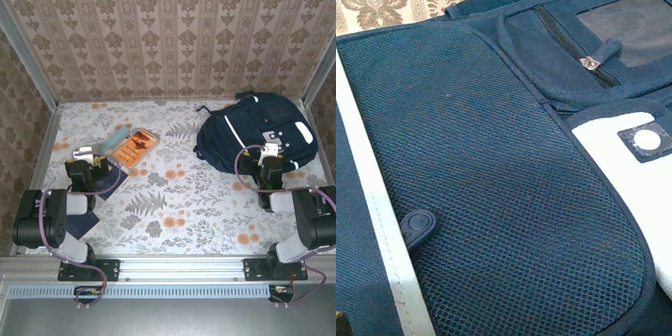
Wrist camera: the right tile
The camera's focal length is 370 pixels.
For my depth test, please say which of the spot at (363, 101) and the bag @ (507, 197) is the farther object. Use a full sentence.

Comparing the spot at (363, 101) with the bag @ (507, 197), the object at greater depth is the spot at (363, 101).

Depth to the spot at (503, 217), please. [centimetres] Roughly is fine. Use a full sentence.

The spot at (503, 217) has a depth from the camera of 16 cm.

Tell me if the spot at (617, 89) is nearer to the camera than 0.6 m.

yep

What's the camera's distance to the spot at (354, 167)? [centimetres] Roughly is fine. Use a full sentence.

From the lens, the spot at (354, 167) is about 17 cm away.

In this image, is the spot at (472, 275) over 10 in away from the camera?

nope

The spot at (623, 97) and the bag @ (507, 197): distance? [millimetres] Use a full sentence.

Measured in 3D, the distance from the spot at (623, 97) to the bag @ (507, 197) is 117 mm.

